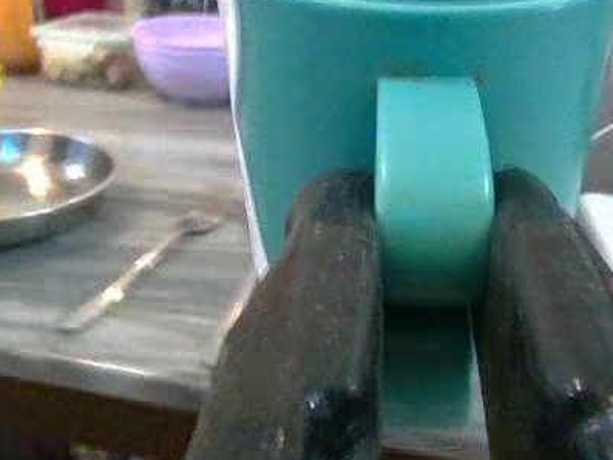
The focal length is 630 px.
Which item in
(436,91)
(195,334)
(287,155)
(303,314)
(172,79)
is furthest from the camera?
(172,79)

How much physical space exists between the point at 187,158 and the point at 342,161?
498 millimetres

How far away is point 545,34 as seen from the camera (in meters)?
0.088

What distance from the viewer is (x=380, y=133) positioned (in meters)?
0.083

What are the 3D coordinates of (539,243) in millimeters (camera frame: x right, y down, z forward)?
(26, 1, 68)

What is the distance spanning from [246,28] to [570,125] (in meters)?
0.059

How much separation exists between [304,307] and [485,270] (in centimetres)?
2.6

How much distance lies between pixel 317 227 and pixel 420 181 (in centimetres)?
1.4

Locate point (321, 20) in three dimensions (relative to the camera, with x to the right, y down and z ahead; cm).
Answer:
(0.2, -3.1, 8.9)

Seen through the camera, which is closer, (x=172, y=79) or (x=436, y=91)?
(x=436, y=91)

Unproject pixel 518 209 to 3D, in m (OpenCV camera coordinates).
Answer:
(0.026, -0.003, 0.074)

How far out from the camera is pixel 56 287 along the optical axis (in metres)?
0.377

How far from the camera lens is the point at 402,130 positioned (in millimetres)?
81

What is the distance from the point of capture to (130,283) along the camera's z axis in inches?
15.25

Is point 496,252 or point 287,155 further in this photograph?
point 287,155

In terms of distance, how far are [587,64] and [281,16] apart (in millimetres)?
51

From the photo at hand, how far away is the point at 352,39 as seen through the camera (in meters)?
0.088

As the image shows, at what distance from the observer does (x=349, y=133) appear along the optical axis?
0.319 ft

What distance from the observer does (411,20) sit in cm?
8.4

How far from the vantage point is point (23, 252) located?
40.6cm

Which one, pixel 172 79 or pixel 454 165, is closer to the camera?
pixel 454 165

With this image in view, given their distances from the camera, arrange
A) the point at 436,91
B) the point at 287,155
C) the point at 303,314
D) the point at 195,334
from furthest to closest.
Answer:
the point at 195,334 → the point at 287,155 → the point at 436,91 → the point at 303,314
